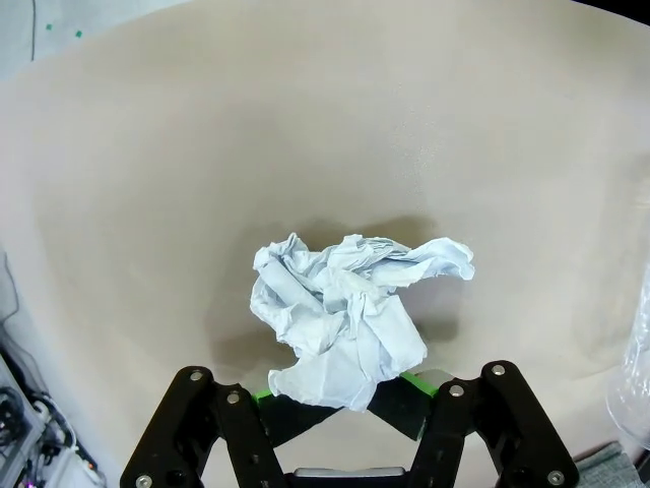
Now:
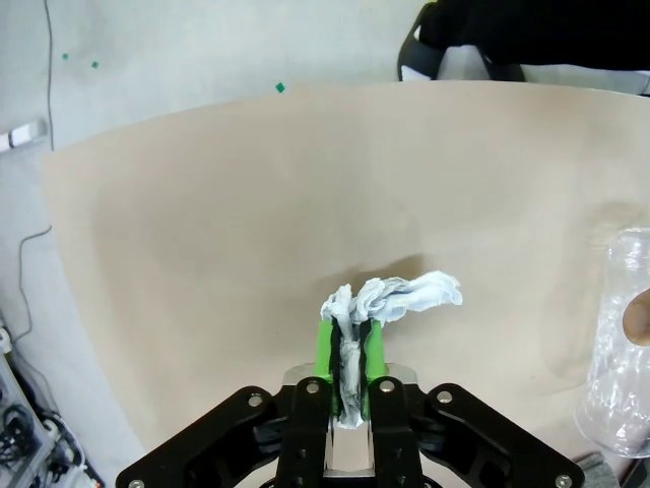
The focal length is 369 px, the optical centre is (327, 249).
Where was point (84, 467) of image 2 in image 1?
[76, 448]
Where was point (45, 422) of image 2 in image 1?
[35, 404]
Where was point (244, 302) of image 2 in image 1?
[209, 263]
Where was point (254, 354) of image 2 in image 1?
[225, 332]
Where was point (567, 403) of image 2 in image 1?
[597, 388]
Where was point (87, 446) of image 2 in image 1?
[78, 427]
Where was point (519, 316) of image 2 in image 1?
[558, 284]
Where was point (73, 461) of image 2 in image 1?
[65, 442]
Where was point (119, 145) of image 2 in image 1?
[58, 67]
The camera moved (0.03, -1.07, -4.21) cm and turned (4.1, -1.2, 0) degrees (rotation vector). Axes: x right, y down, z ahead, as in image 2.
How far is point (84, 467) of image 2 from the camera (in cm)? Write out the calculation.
Same point in image 1: (76, 448)
Lens distortion: too large to triangulate
Depth by eye ~ 134.4 cm
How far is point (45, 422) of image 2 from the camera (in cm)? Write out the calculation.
Same point in image 1: (35, 404)
Lens distortion: too large to triangulate
Depth by eye ~ 123.4 cm
